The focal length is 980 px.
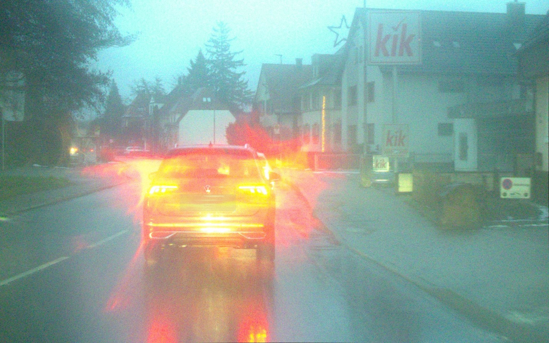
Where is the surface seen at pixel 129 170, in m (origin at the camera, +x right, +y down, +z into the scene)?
(-1.81, 0.03, 12.41)

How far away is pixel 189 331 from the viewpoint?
489 inches

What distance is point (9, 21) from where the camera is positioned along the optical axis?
76.1 feet

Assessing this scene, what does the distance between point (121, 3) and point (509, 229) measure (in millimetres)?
14421

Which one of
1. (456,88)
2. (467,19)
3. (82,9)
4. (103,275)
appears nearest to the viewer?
(103,275)

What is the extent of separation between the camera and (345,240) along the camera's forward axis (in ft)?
55.3

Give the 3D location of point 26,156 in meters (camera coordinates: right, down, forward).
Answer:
(-16.59, -0.77, 66.04)

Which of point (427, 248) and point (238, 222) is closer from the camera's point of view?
point (238, 222)

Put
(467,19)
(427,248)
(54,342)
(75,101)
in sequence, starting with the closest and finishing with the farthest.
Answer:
(54,342), (427,248), (75,101), (467,19)

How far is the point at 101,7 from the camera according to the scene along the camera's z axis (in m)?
27.1

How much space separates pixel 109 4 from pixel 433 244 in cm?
1681

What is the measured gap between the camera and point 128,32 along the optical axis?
27.8 metres

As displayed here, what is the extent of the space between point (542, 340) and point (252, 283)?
5.39 metres

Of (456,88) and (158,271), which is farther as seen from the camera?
(456,88)

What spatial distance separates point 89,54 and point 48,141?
137ft

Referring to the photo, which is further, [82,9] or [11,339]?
[82,9]

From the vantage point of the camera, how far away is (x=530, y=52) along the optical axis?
2698 cm

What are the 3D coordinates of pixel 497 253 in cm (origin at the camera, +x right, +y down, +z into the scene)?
(324, 122, 1414)

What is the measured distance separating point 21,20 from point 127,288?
506 inches

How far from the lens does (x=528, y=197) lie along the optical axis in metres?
18.6

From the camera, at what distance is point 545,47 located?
2512 cm

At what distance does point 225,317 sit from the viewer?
1246cm

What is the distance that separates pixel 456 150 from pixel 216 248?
5353 cm
